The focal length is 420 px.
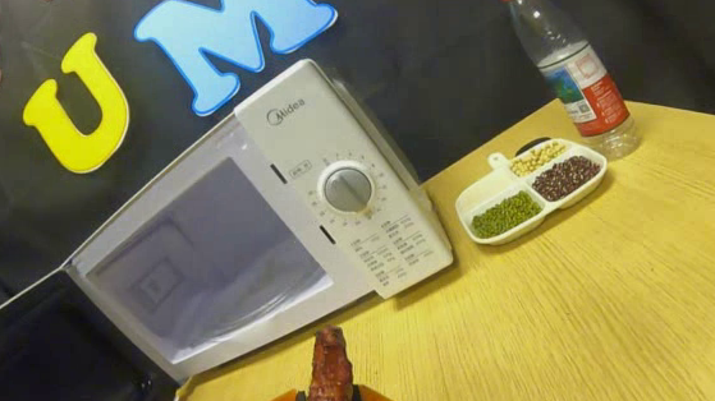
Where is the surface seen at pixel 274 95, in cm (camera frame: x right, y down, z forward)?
(-6.3, -9.5, 31.2)

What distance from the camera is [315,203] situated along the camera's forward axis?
0.34 metres

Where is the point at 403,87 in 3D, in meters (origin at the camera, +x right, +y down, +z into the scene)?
(0.085, -0.234, 0.730)

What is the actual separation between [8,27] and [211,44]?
2.301 ft

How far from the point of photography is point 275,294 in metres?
0.41

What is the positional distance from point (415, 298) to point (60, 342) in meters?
0.37

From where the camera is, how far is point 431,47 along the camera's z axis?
0.71m

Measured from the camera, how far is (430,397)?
0.24 metres

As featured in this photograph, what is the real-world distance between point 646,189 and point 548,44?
0.17 meters

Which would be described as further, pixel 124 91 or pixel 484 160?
pixel 124 91

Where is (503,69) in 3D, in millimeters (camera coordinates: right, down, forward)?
(268, -276, 702)

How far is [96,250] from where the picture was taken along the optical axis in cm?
39.3

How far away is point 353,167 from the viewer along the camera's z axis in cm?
33.0

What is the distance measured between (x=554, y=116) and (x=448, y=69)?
0.779 ft

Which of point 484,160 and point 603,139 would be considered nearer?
point 603,139

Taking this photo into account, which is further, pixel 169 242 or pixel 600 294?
pixel 169 242

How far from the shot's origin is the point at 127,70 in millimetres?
762

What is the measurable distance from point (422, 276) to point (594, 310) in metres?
0.17

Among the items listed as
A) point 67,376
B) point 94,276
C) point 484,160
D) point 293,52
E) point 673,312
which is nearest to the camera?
point 673,312

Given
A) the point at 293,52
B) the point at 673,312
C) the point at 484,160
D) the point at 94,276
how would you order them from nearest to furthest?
the point at 673,312, the point at 94,276, the point at 484,160, the point at 293,52

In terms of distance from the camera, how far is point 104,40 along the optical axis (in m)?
0.75

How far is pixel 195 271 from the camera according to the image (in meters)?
0.41

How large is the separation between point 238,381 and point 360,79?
596 millimetres
